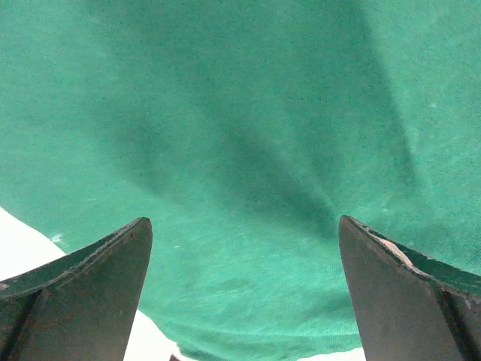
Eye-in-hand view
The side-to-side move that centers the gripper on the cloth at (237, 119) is 0.003m to the left.
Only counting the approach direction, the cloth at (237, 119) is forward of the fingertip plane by 0.033m.
